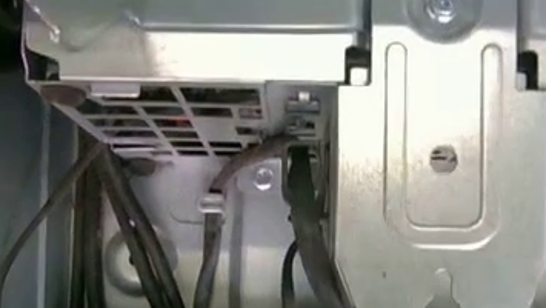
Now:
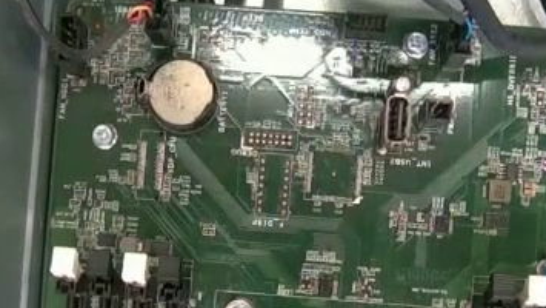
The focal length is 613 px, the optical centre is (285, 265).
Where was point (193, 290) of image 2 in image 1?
out of view
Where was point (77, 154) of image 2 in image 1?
out of view
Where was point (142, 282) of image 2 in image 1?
out of view
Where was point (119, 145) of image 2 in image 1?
out of view
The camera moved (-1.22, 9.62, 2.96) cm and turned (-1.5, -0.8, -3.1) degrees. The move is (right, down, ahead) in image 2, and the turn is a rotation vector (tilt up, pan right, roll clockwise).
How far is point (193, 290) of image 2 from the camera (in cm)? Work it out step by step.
Same point in image 1: out of view, so can't triangulate
Depth by eye: about 18.9 cm
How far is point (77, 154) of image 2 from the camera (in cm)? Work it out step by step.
Same point in image 1: out of view, so can't triangulate
Depth by eye: about 19.0 cm
